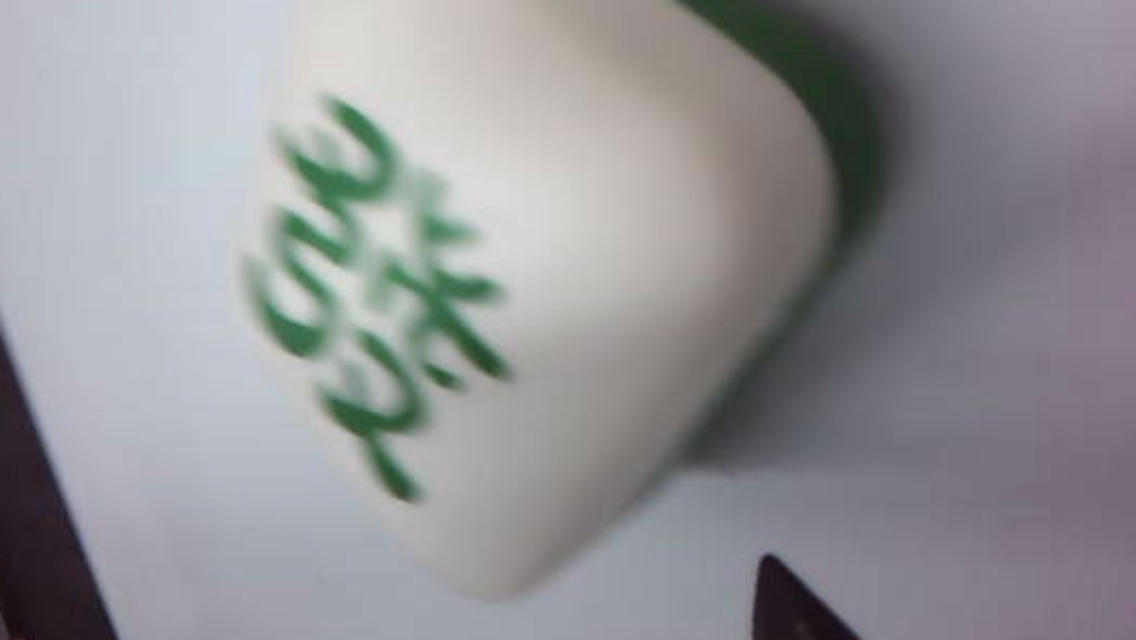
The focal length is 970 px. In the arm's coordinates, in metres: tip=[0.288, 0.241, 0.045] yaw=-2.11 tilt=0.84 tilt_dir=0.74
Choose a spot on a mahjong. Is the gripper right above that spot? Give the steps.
Mahjong: pixel (535, 233)
Where the gripper would land: (656, 402)
Error right in the image ~ -0.012 m
Error up in the image ~ 0.022 m
Image right, in the arm's axes = (cos(yaw), sin(yaw)) = (cos(-2.11), sin(-2.11)) = (-0.513, -0.858)
Image up, in the arm's axes = (-sin(yaw), cos(yaw)) = (0.858, -0.513)
Move = error right * image right + error up * image up = -0.012 * (-0.513, -0.858) + 0.022 * (0.858, -0.513) = (0.025, -0.001) m
Target = tip + move = (0.288, 0.241) + (0.025, -0.001) = (0.313, 0.240) m
Length of the move = sqrt(0.025**2 + (-0.001)**2) = 0.025 m
Lined up (within 0.02 m)? 0.025 >= 0.02, so no
